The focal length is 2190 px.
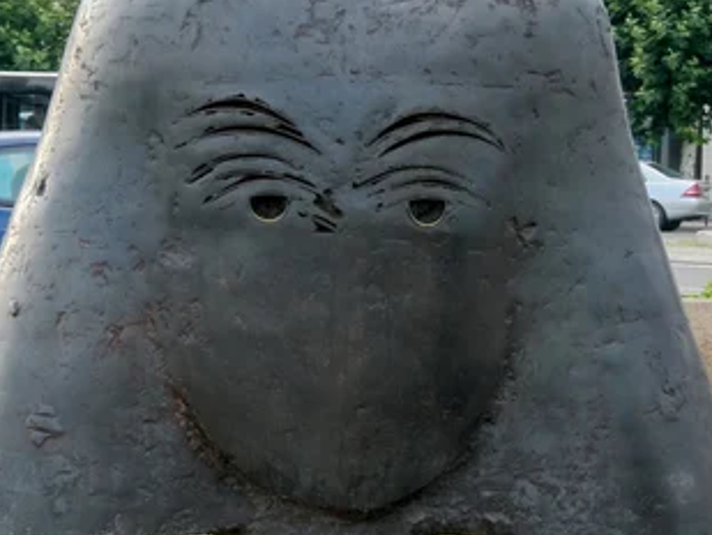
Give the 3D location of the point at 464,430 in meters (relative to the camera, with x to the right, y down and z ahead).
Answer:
(0.39, 0.59, 7.92)

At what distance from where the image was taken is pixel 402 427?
306 inches

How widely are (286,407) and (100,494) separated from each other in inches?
29.1

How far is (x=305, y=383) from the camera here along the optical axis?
303 inches

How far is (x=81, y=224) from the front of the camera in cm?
787

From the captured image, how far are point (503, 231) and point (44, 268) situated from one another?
5.44 feet

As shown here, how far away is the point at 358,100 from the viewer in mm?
7681

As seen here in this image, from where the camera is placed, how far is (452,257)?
7.73m

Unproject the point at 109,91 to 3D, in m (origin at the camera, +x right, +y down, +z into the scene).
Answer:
(-0.89, -0.64, 7.90)

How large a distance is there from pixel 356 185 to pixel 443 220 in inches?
13.3

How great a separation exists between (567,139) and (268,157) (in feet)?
3.73

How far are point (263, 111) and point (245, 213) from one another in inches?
14.4

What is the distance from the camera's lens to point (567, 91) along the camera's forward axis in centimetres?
801

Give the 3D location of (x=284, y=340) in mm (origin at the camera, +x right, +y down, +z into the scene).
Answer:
(-250, 254, 7665)

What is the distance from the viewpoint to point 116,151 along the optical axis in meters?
7.86

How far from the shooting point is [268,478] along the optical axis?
786 cm

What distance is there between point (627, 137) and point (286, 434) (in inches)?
69.9

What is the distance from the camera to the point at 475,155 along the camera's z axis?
778cm
